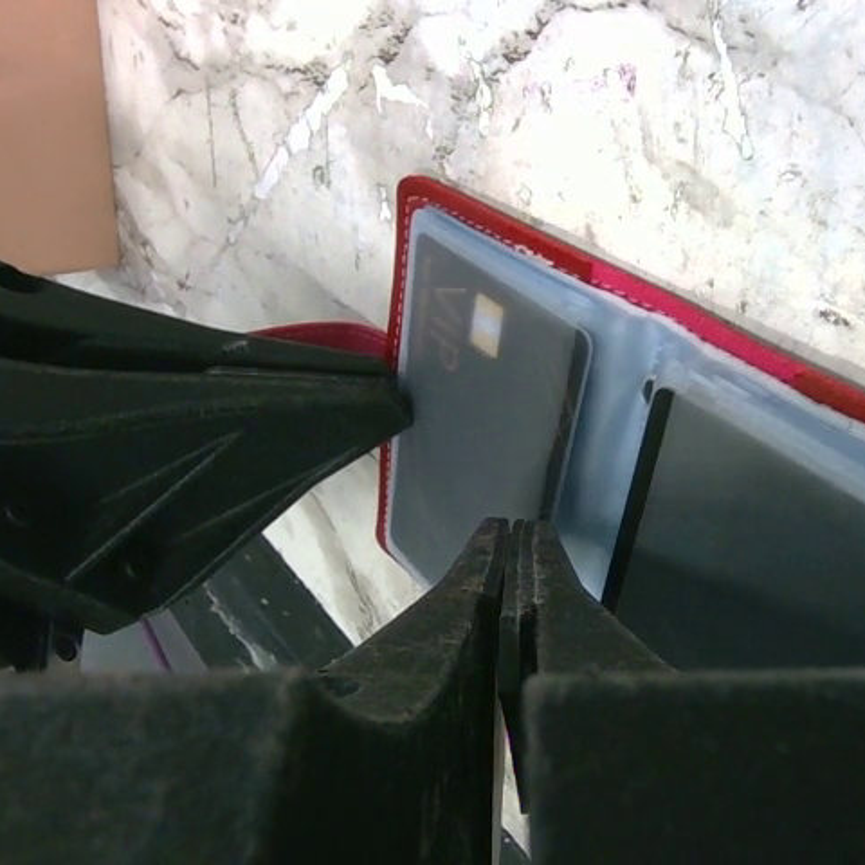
direction to move the grey credit card at (x=496, y=355) to reach the card holder at (x=766, y=505), left or right: right
The black credit card at (x=772, y=575) is placed, relative to the grey credit card at (x=496, y=355), to the right in this shot.
Sliding the black credit card at (x=772, y=575) over to the grey credit card at (x=496, y=355) would move it in the image in this vertical direction: up.
